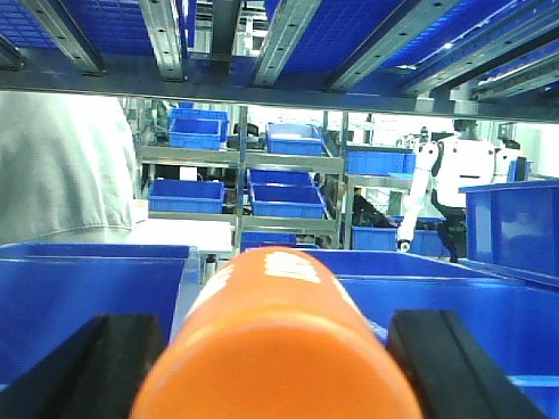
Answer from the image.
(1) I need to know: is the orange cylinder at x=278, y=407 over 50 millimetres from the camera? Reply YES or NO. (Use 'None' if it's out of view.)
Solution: YES
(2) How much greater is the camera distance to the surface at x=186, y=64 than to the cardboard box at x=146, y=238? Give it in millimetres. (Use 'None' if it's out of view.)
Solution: None
